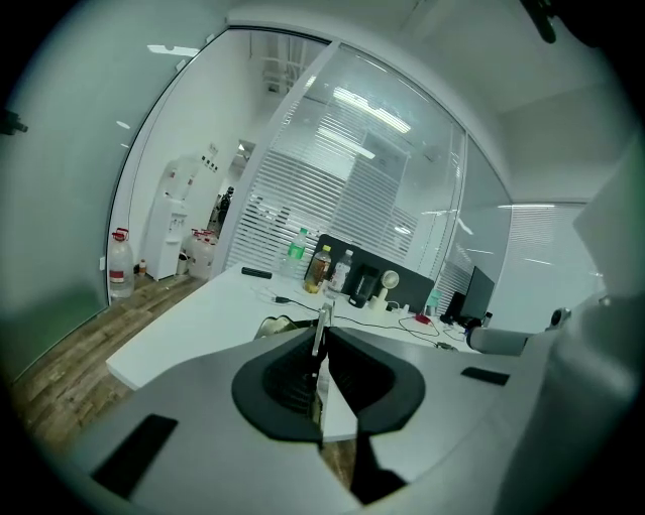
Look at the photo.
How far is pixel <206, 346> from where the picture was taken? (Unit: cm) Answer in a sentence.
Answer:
Relative to the camera, pixel <206, 346> sits at a depth of 18.9cm.
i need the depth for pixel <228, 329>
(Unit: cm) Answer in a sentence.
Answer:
The z-distance from the camera to pixel <228, 329> is 25.0cm.
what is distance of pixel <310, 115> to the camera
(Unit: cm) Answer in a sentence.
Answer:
Seen from the camera, pixel <310, 115> lies at a depth of 62.5cm.
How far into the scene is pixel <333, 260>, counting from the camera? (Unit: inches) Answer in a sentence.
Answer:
Pixel <333, 260> has a depth from the camera of 26.6in.
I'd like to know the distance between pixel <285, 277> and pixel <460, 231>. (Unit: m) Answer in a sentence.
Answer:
The straight-line distance between pixel <285, 277> and pixel <460, 231> is 1.241m.
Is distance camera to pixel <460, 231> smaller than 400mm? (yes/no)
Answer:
no
